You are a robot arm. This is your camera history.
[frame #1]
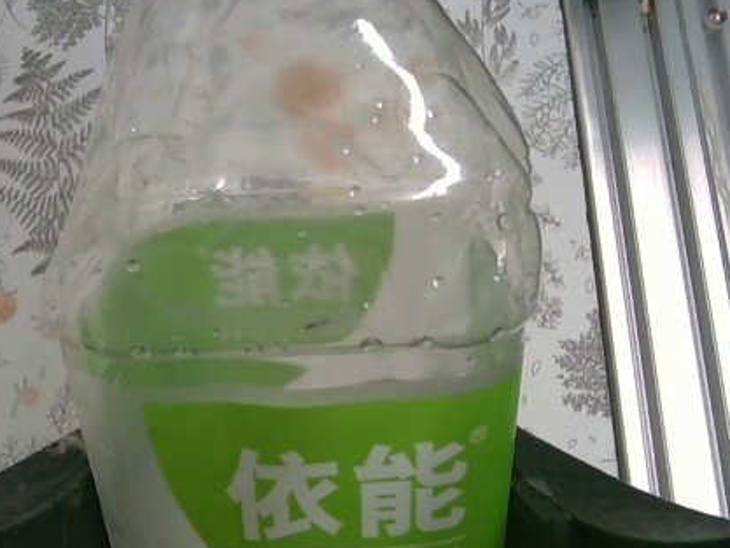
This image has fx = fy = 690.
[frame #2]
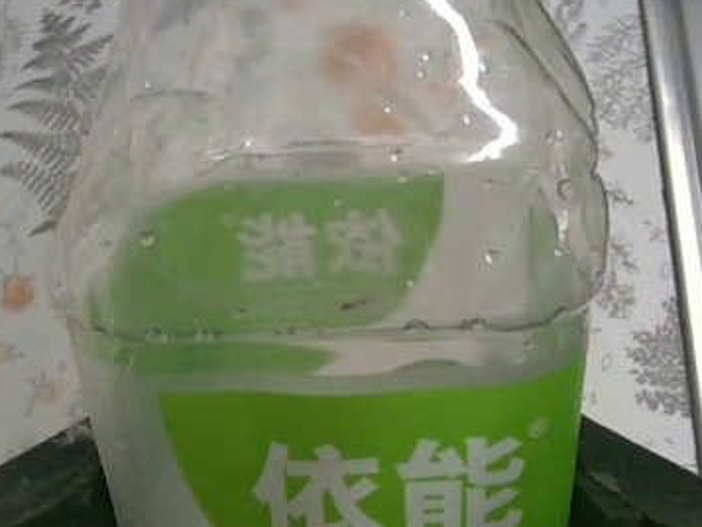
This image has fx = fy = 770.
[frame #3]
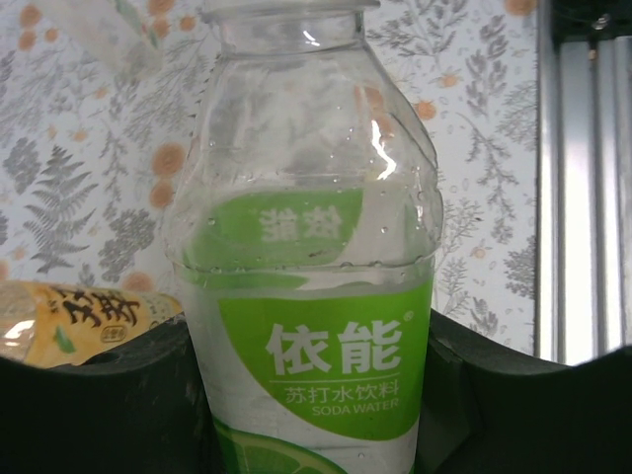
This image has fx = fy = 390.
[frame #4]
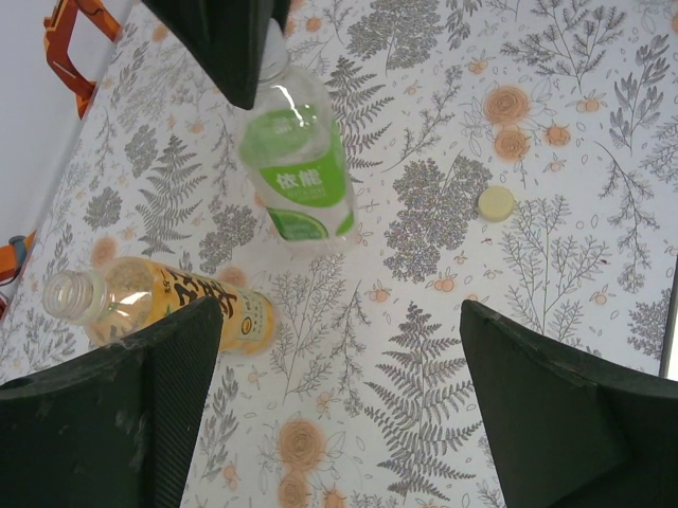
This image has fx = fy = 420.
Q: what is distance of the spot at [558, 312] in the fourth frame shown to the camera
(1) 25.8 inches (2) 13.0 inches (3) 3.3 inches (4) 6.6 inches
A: (2) 13.0 inches
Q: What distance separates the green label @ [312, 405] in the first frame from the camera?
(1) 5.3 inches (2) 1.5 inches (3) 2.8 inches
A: (3) 2.8 inches
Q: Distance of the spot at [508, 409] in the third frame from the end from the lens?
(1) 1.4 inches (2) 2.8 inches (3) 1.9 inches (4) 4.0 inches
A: (2) 2.8 inches
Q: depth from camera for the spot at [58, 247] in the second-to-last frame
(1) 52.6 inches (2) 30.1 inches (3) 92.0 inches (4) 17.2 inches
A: (4) 17.2 inches
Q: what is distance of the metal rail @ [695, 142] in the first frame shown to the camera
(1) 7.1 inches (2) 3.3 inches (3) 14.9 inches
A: (3) 14.9 inches
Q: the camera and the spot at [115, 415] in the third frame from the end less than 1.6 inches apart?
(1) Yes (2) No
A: (2) No
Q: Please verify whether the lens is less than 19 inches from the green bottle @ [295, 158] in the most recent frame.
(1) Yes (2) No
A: (1) Yes
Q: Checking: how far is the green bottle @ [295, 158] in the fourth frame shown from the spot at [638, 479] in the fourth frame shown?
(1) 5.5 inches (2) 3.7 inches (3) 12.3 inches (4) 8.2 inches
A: (4) 8.2 inches
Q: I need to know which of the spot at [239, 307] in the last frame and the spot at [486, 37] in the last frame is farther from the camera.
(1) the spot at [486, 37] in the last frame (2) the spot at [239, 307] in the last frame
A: (1) the spot at [486, 37] in the last frame
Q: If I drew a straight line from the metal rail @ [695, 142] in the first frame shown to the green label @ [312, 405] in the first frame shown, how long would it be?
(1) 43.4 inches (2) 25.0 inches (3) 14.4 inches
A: (3) 14.4 inches
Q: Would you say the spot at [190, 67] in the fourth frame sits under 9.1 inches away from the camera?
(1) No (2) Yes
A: (1) No
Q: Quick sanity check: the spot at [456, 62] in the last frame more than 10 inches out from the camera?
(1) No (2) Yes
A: (2) Yes
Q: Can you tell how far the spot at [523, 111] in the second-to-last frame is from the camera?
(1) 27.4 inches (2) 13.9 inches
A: (2) 13.9 inches
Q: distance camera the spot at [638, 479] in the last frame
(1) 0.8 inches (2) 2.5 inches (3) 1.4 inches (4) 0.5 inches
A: (2) 2.5 inches
